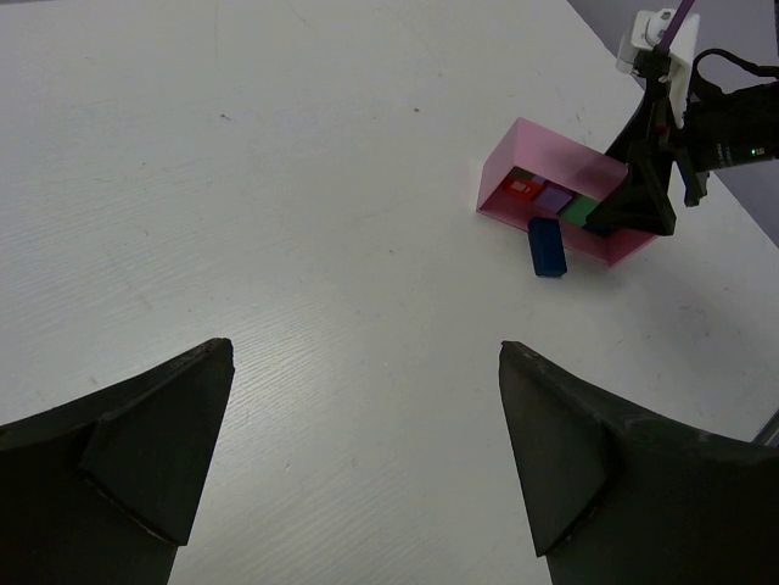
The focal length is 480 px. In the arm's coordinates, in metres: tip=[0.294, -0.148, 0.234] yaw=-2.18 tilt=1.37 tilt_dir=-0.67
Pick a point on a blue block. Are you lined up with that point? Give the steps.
Blue block: at (548, 250)
Spot straight below the gripper: (271, 457)
Error right in the image ≈ 0.249 m
Error up in the image ≈ 0.211 m
Image right, in the arm's axes = (cos(yaw), sin(yaw)) = (cos(-2.18), sin(-2.18)) = (-0.572, -0.820)
Image up, in the arm's axes = (-sin(yaw), cos(yaw)) = (0.820, -0.572)
Move = error right × image right + error up × image up = 0.249 × (-0.572, -0.820) + 0.211 × (0.820, -0.572) = (0.031, -0.325) m
New position = tip + move = (0.294, -0.148) + (0.031, -0.325) = (0.325, -0.473) m
Length of the move = √(0.031² + (-0.325)²) = 0.326 m
Lined up (within 0.02 m)? 0.326 ≥ 0.02, so no
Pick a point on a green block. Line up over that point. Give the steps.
Green block: at (577, 210)
Spot straight below the gripper: (271, 457)
Error right in the image ≈ 0.265 m
Error up in the image ≈ 0.242 m
Image right, in the arm's axes = (cos(yaw), sin(yaw)) = (cos(-2.18), sin(-2.18)) = (-0.572, -0.820)
Image up, in the arm's axes = (-sin(yaw), cos(yaw)) = (0.820, -0.572)
Move = error right × image right + error up × image up = 0.265 × (-0.572, -0.820) + 0.242 × (0.820, -0.572) = (0.047, -0.356) m
New position = tip + move = (0.294, -0.148) + (0.047, -0.356) = (0.341, -0.504) m
Length of the move = √(0.047² + (-0.356)²) = 0.359 m
Lined up already (within 0.02 m)? 0.359 ≥ 0.02, so no
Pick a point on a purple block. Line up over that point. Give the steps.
Purple block: at (555, 195)
Spot straight below the gripper: (271, 457)
Error right in the image ≈ 0.234 m
Error up in the image ≈ 0.246 m
Image right, in the arm's axes = (cos(yaw), sin(yaw)) = (cos(-2.18), sin(-2.18)) = (-0.572, -0.820)
Image up, in the arm's axes = (-sin(yaw), cos(yaw)) = (0.820, -0.572)
Move = error right × image right + error up × image up = 0.234 × (-0.572, -0.820) + 0.246 × (0.820, -0.572) = (0.068, -0.333) m
New position = tip + move = (0.294, -0.148) + (0.068, -0.333) = (0.362, -0.481) m
Length of the move = √(0.068² + (-0.333)²) = 0.340 m
Lined up already (within 0.02 m)? 0.340 ≥ 0.02, so no
